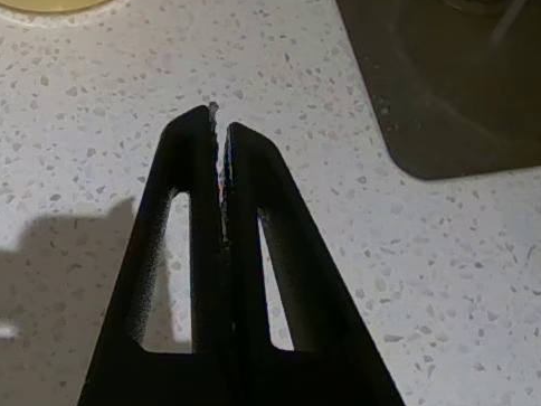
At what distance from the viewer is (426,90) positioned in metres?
0.60

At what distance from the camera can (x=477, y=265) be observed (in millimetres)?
317

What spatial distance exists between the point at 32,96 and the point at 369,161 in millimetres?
149

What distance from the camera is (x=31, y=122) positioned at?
0.984 feet

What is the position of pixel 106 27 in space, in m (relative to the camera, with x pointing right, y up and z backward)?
(-0.076, 0.081, -0.326)

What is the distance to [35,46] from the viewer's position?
31.3 centimetres

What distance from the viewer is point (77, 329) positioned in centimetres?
27.0

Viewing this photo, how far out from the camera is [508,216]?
0.33m

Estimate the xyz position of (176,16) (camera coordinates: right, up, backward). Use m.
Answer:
(-0.045, 0.088, -0.337)

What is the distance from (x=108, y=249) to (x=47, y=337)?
0.04 m

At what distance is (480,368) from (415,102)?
32.7cm

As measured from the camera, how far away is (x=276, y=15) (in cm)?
34.8

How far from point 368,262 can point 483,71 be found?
35.3 centimetres

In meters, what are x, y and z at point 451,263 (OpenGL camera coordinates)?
(0.072, -0.024, -0.315)

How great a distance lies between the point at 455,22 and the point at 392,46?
61 mm

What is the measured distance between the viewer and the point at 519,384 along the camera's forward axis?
0.983 feet

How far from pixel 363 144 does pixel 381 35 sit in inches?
12.15

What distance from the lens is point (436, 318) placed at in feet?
1.00
